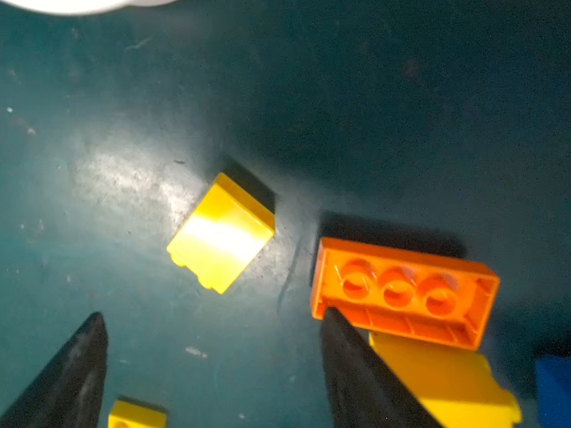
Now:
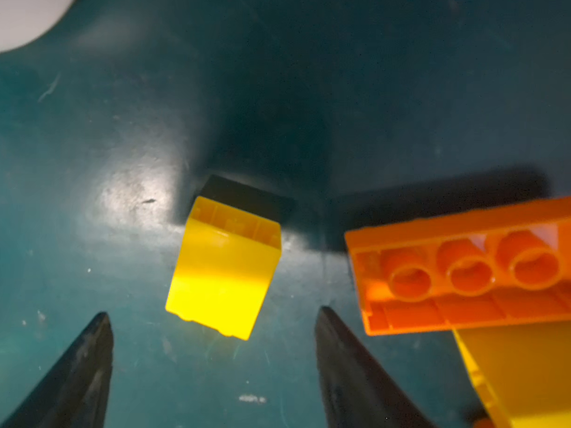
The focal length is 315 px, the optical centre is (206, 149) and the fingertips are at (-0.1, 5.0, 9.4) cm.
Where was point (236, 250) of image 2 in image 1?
[239, 223]
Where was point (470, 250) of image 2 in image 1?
[404, 277]
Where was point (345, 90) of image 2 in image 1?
[356, 134]
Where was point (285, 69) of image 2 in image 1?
[321, 103]
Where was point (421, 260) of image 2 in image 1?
[368, 274]
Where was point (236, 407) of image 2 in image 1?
[180, 356]
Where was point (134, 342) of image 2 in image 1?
[116, 275]
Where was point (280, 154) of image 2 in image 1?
[292, 162]
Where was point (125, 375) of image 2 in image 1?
[96, 301]
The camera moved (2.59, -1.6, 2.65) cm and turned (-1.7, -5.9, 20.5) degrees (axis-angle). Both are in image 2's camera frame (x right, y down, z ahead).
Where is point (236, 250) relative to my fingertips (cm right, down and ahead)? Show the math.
Same point in image 1: (239, 223)
Lens distortion: small
With the camera's turn undone = (239, 223) rotated by (1.7, 5.9, -20.5) degrees = (294, 193)
Disparity in x = 294 - 236 = 58 px
Pixels from centre = 294 - 206 = 88 px
Depth = (focal length × move right - pixels from centre × move ahead) / disparity = (315 × 2.59 - 88 × 2.65) / 58 = (815.85 - 233.2) / 58 = 582.65 / 58 = 10.0 cm
Right of the camera ≈ 1.0 cm
Down from the camera ≈ 3.0 cm
From the fingertips = (right, down, depth) - fingertips = (1.0, 3.0, 10.0) - (-0.1, 5.0, 9.4) = (1.1, -2.0, 0.6) cm
If I closed now, would that point be between the fingertips? maybe
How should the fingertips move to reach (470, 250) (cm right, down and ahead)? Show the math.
Same point in image 1: (404, 277)
Lens distortion: small
With the camera's turn undone = (404, 277) rotated by (1.7, 5.9, -20.5) degrees = (484, 188)
Disparity in y = 188 - 250 = -62 px
Pixels from centre = 188 - 149 = 39 px
Depth = (focal length × move down - pixels from centre × move ahead) / disparity = (315 × (-1.6) - 39 × 2.65) / (-62) = (-504 - 103.35) / (-62) = -607.35 / (-62) = 9.8 cm
Right of the camera = (x - centre x) × depth / focal length = (470 - 206) × 9.8 / 315 = 8.2 cm
Down from the camera = (y - centre y) × depth / focal length = (250 - 149) × 9.8 / 315 = 3.1 cm
From the fingertips = (right, down, depth) - fingertips = (8.2, 3.1, 9.8) - (-0.1, 5.0, 9.4) = (8.3, -1.9, 0.4) cm
If I closed now, would that point be between the fingertips? no
